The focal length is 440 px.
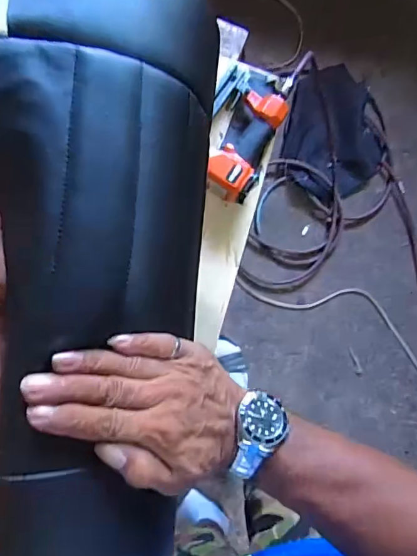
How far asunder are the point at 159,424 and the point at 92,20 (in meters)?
0.284

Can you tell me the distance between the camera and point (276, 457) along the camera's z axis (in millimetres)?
336

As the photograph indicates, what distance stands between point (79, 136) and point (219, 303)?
47.3 centimetres

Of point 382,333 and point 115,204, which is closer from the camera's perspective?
point 115,204

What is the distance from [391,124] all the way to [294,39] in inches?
16.11

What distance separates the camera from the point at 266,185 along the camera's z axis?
50.03 inches

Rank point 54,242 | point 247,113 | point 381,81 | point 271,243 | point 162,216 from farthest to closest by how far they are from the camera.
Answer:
point 381,81 > point 271,243 > point 247,113 > point 162,216 > point 54,242

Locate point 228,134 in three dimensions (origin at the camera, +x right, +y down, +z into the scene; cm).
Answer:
(3.5, -25.4, 77.2)

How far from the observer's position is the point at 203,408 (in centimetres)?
32.3

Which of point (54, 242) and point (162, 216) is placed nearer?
point (54, 242)

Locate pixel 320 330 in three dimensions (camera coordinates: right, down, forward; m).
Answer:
(0.319, 0.148, 1.262)

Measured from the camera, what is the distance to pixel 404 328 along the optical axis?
1.275m

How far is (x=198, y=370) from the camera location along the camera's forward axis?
337mm

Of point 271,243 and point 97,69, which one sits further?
point 271,243

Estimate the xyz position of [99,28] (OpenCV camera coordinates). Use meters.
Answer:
(-0.076, -0.175, 0.302)

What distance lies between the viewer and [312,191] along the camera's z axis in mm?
1271

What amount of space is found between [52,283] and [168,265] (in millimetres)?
92

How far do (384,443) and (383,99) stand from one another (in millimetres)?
1048

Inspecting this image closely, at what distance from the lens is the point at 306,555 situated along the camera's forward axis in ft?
1.732

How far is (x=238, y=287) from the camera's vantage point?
123.9cm

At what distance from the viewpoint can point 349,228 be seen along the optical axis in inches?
49.91

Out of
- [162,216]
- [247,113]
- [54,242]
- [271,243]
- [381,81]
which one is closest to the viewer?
[54,242]

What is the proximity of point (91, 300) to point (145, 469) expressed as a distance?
0.390 ft
